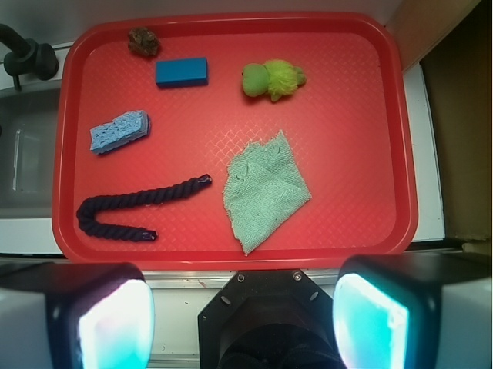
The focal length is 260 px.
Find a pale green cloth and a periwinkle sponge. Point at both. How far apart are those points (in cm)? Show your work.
Pale green cloth: pixel (263, 188), depth ≈ 28.1 cm
Periwinkle sponge: pixel (120, 132), depth ≈ 28.2 cm
Difference across the image ≈ 17.2 cm
Depth difference = 28.2 - 28.1 = 0.1 cm
Distance = sqrt(difference across the image^2 + depth difference^2) = sqrt(17.2^2 + 0.1^2) = 17.2 cm
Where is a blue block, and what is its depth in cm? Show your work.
Position in the image: (181, 72)
Opposite edges: (156, 74), (207, 71)
Span in pixels = sqrt((207 - 156)^2 + (74 - 71)^2) = 51 px
Physical span ≈ 6.1 cm
Distance = focal length * physical span / span in pixels = 260 * 6.1 / 51 = 31.1 cm
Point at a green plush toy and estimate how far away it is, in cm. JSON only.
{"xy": [271, 79], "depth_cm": 27.3}
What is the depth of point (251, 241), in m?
0.272
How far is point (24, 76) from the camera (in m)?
0.324
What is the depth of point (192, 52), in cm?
30.9
